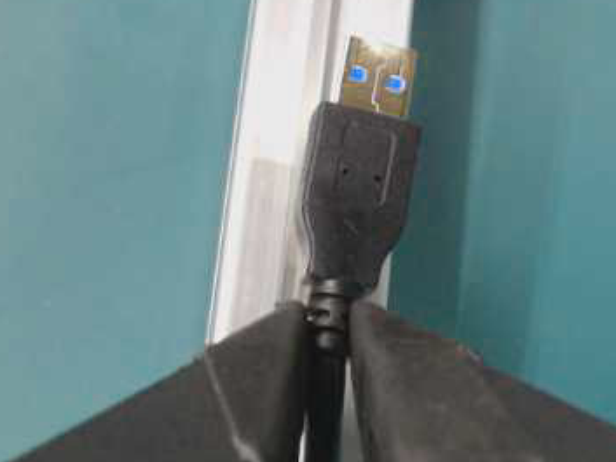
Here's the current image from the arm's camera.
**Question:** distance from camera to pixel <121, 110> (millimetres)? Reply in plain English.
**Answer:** The camera sees pixel <121, 110> at a depth of 228 millimetres.

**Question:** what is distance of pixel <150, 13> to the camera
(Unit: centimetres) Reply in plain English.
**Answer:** Looking through the camera, pixel <150, 13> is about 23.6 centimetres away.

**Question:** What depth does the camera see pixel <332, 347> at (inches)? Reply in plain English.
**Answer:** Pixel <332, 347> lies at roughly 6.2 inches from the camera.

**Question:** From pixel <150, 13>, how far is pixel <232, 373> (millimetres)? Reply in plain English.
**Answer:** A string stretched from pixel <150, 13> to pixel <232, 373> would measure 137 millimetres.

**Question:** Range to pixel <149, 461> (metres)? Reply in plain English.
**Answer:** Pixel <149, 461> is at a depth of 0.087 metres.

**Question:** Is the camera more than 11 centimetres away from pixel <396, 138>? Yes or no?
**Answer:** yes

